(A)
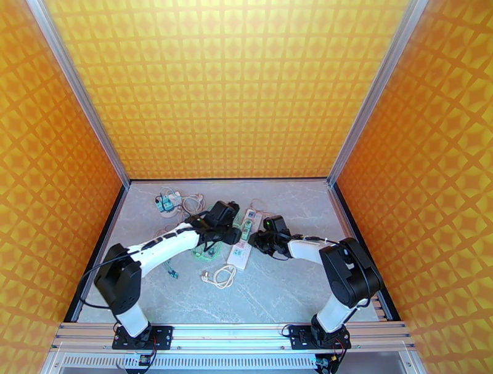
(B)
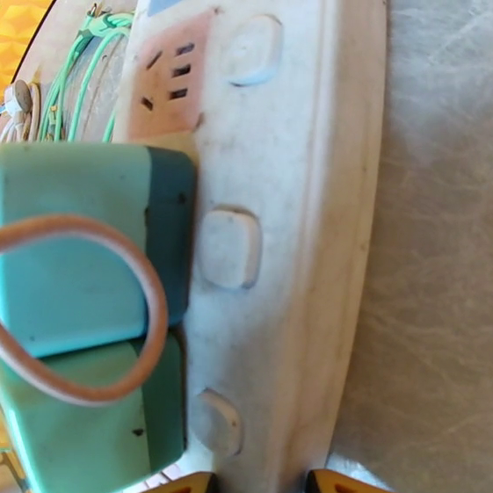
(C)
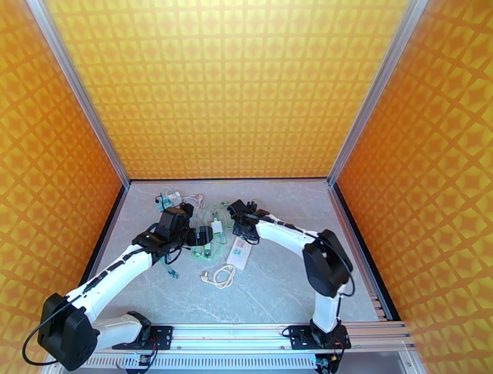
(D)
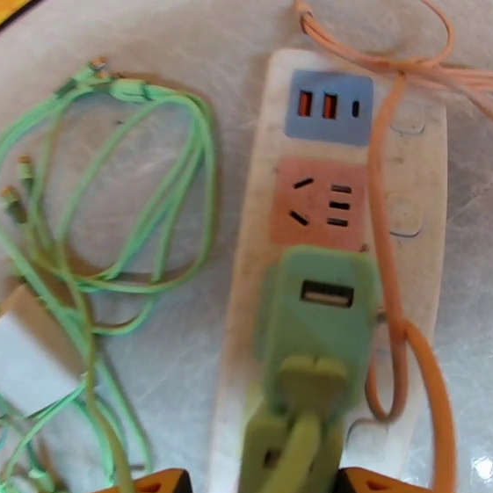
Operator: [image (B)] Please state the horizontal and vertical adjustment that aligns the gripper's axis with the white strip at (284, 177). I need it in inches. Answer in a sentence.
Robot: Getting the TCP in line with the white strip at (284, 177) takes 0.1 inches right and 2.9 inches up.
